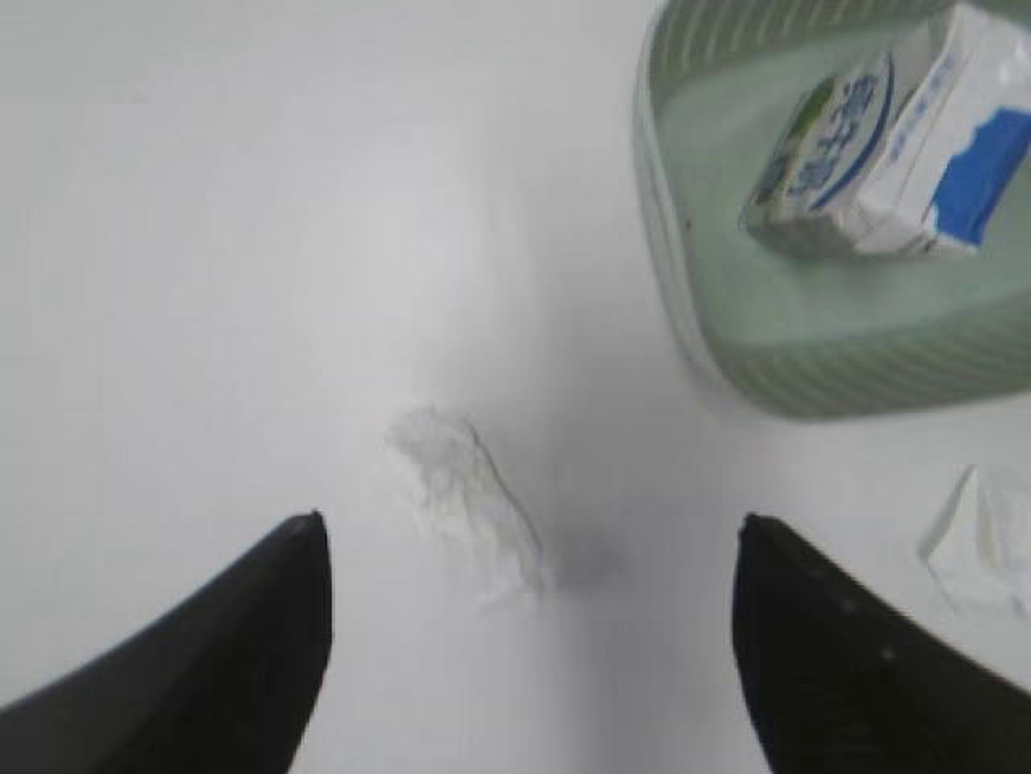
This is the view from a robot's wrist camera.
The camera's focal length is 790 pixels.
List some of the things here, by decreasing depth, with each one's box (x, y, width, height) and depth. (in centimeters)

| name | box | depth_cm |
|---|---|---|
| crumpled white tissue | [925, 468, 106, 150] | 32.5 |
| green plastic bin | [635, 0, 396, 418] | 32.1 |
| crumpled white tissue | [385, 410, 164, 195] | 31.1 |

